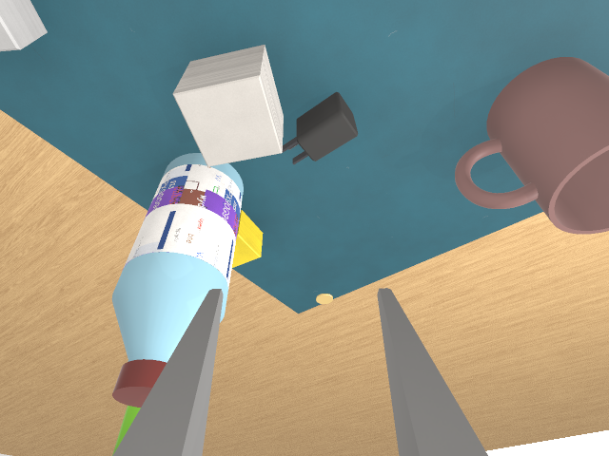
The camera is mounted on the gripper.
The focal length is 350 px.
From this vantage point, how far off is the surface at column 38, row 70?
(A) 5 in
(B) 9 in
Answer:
(B) 9 in
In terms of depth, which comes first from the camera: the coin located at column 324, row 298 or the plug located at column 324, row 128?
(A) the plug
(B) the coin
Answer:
(A) the plug
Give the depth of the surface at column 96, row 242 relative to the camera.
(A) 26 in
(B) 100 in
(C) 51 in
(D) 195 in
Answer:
(C) 51 in
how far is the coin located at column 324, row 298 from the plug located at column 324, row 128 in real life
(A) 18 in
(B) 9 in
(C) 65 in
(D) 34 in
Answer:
(B) 9 in
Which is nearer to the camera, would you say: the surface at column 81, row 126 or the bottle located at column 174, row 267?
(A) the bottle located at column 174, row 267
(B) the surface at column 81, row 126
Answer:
(A) the bottle located at column 174, row 267
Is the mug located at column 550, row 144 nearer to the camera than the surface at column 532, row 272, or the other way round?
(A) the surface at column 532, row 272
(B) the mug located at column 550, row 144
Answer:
(B) the mug located at column 550, row 144
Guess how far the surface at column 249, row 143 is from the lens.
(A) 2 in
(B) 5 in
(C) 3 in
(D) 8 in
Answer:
(D) 8 in
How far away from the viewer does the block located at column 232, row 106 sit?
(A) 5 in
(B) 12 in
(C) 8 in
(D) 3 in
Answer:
(C) 8 in
